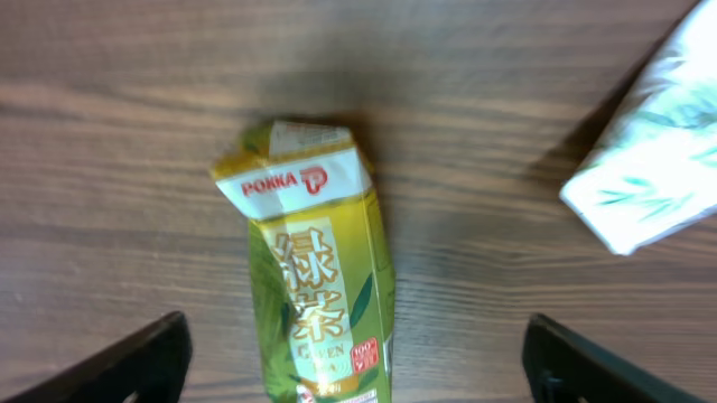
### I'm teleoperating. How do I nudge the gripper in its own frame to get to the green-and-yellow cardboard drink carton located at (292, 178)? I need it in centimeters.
left by 2.1 centimetres, up by 2.6 centimetres, forward by 4.4 centimetres

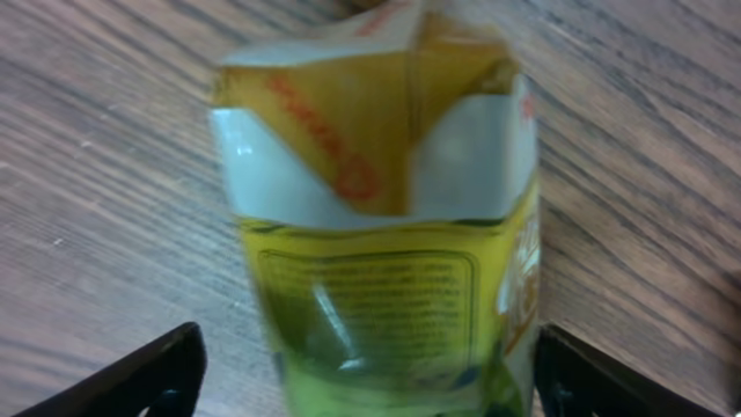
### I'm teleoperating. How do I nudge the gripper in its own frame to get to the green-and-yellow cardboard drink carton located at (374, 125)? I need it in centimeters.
right by 0.2 centimetres, up by 5.7 centimetres, back by 0.7 centimetres

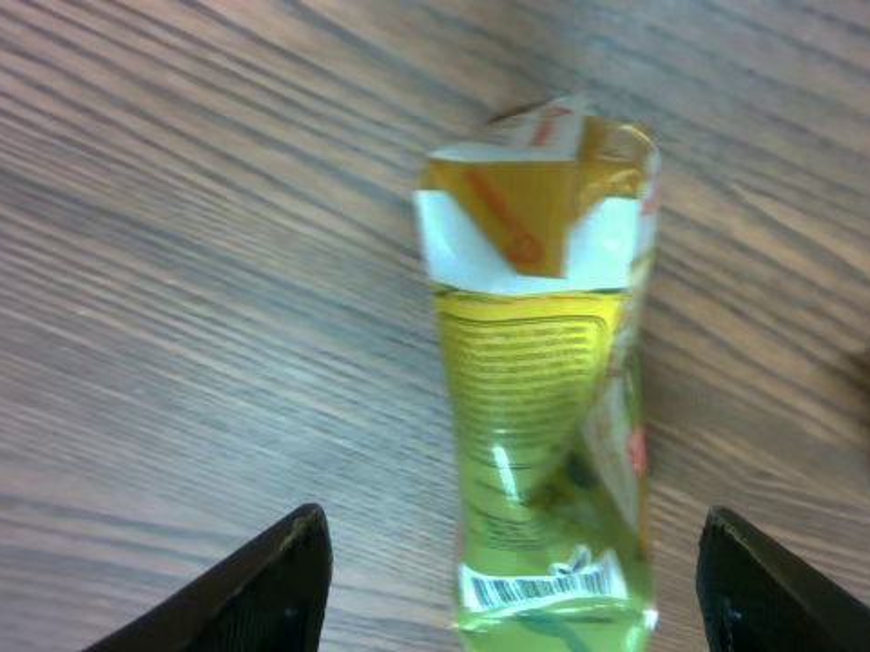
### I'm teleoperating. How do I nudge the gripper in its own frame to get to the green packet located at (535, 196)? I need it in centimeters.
right by 0.4 centimetres, up by 5.0 centimetres, forward by 2.3 centimetres

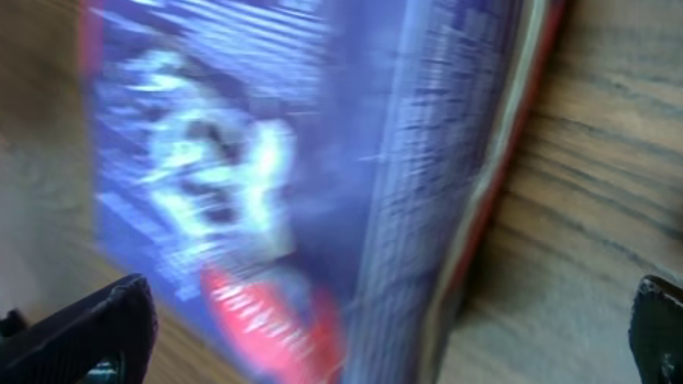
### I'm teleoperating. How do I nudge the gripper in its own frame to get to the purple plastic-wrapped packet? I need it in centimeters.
left by 1.3 centimetres, up by 4.9 centimetres, forward by 1.9 centimetres

